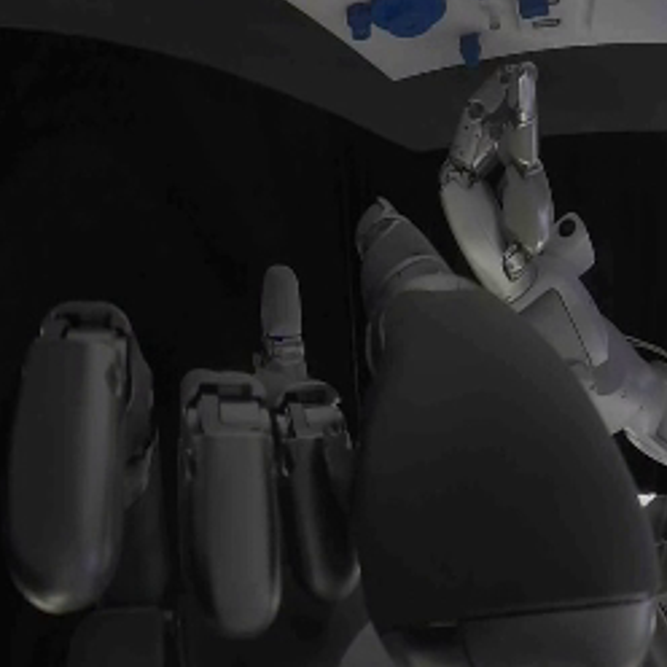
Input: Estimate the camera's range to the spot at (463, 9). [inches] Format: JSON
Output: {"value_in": 9.9}
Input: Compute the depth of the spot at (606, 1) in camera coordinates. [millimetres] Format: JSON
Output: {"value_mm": 190}
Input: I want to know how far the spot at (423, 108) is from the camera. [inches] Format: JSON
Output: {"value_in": 20.7}
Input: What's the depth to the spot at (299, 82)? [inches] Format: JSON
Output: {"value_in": 15.8}
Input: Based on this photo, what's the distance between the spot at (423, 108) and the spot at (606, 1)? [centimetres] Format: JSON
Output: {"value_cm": 35.2}
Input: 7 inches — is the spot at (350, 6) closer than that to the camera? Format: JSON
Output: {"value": false}
